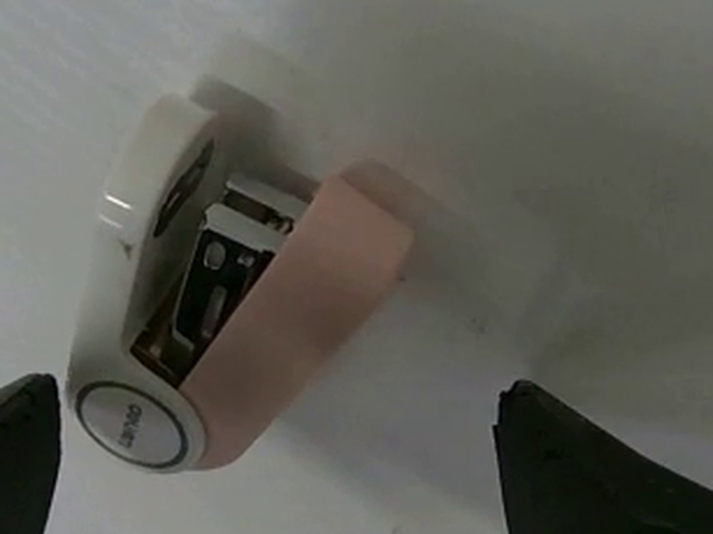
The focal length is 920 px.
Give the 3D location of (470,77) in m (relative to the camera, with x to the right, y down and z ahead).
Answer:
(0.015, -0.025, 0.123)

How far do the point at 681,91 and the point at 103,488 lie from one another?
0.535 ft

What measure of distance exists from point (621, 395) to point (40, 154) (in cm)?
10.6

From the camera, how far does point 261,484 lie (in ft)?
0.64

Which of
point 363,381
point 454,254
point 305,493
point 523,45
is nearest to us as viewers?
point 523,45

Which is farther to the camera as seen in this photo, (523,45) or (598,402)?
(598,402)

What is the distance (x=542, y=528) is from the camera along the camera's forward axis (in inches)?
4.71

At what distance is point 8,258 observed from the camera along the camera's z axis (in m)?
0.18

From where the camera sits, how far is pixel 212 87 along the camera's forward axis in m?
0.14

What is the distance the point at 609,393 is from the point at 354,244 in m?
0.05

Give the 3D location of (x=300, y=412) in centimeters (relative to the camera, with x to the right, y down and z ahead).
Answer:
(-1.1, 2.8, 17.6)

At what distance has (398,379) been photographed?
162mm

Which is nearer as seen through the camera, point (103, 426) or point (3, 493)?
point (3, 493)

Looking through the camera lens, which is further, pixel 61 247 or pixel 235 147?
pixel 61 247

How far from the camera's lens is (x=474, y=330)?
0.15 metres

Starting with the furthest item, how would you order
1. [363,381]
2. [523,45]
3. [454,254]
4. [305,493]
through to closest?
[305,493]
[363,381]
[454,254]
[523,45]

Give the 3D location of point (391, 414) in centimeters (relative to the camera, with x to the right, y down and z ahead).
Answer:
(0.6, 2.7, 16.8)

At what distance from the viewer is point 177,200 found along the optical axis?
5.03 inches

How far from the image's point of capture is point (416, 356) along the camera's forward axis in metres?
0.16

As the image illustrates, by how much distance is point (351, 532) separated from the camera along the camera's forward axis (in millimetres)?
196

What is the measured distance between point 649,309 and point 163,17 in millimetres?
83

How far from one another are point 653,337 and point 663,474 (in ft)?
0.13

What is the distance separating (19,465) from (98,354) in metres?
0.02
